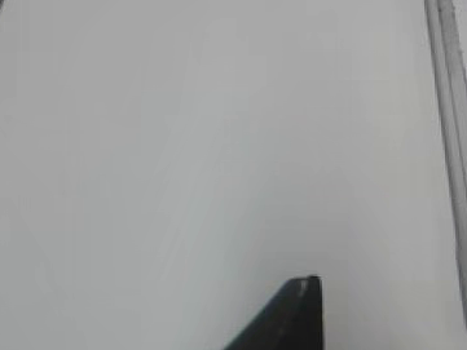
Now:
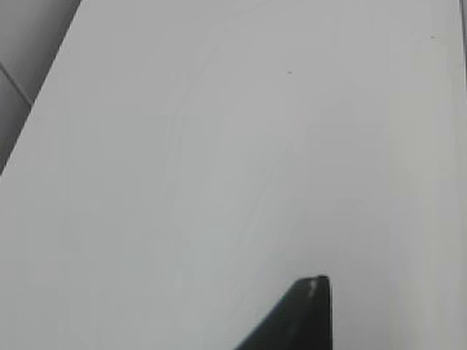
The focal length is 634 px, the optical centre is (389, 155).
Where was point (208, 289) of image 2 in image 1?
[173, 279]
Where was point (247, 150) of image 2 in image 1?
[203, 127]
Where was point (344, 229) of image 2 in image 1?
[311, 205]
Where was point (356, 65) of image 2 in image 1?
[312, 29]
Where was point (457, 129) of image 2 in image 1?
[422, 93]
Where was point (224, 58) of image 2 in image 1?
[169, 28]
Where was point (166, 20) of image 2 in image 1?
out of view
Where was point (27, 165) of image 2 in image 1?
out of view
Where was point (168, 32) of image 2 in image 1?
[106, 3]
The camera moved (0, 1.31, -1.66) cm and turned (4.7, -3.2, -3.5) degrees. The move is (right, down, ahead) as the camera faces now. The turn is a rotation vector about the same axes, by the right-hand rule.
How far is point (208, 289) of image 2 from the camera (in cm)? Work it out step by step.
Match in image 1: (173, 279)
Lens distortion: small
With the camera's turn undone = (173, 279) rotated by (-4.7, 3.2, 3.5) degrees = (199, 319)
Disparity in y = 319 - 289 = 30 px
Pixels from centre = 319 - 155 = 164 px
Depth = (focal length * move down - pixels from centre * move ahead) / disparity = (634 * 1.31 - 164 * (-1.66)) / 30 = (830.54 - (-272.24)) / 30 = 1102.78 / 30 = 36.8 cm
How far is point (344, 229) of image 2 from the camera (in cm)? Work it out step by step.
Match in image 1: (311, 205)
Lens distortion: small
With the camera's turn undone = (311, 205) rotated by (-4.7, 3.2, 3.5) degrees = (342, 254)
Disparity in y = 254 - 229 = 25 px
Pixels from centre = 254 - 155 = 99 px
Depth = (focal length * move down - pixels from centre * move ahead) / disparity = (634 * 1.31 - 99 * (-1.66)) / 25 = (830.54 - (-164.34)) / 25 = 994.88 / 25 = 39.8 cm
